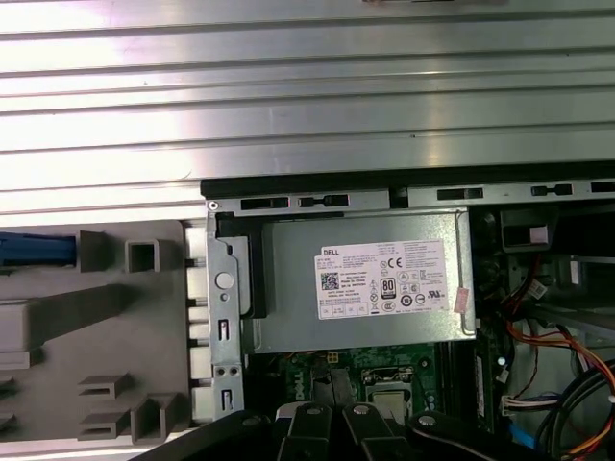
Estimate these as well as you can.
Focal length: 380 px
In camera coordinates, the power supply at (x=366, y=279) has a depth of 22.3 cm.
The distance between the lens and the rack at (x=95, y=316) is 32.5 cm.
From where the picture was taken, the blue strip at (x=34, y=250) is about 28.6 cm away.
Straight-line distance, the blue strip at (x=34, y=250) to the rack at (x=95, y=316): 7.5 cm.
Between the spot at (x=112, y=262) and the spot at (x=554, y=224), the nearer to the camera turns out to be the spot at (x=554, y=224).
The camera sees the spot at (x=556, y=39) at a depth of 39.4 cm.
